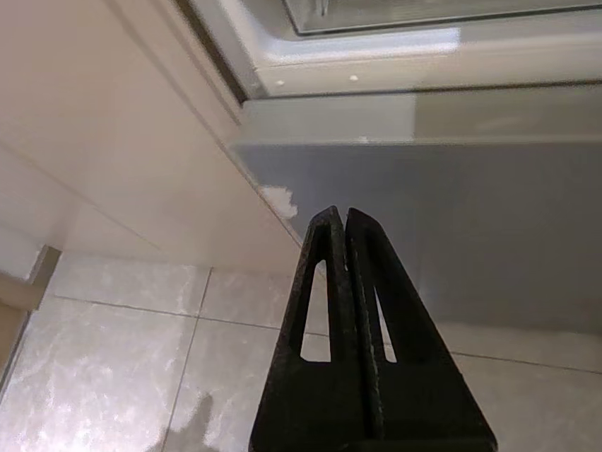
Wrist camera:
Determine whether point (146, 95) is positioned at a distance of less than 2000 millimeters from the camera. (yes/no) yes
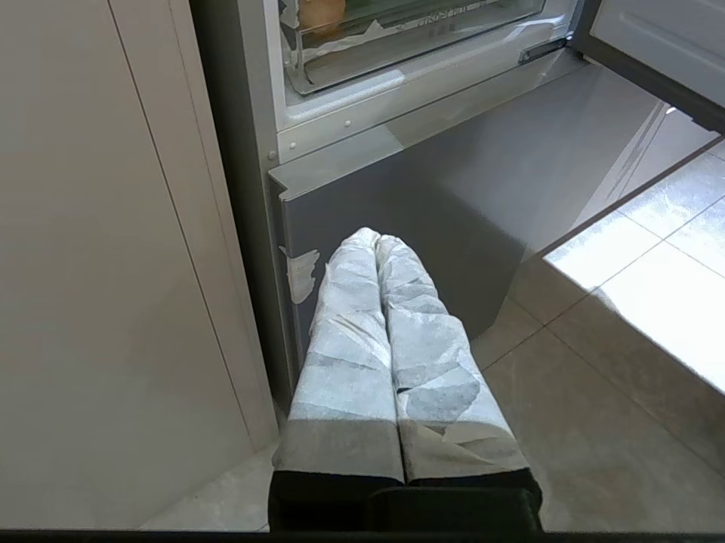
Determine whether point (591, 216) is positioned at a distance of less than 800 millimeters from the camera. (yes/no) no
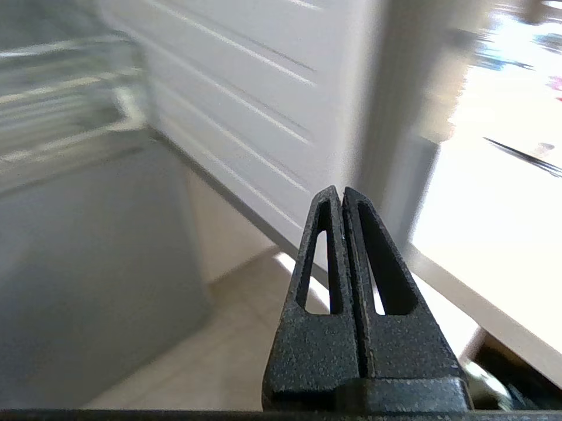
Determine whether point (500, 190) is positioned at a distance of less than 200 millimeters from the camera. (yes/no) no
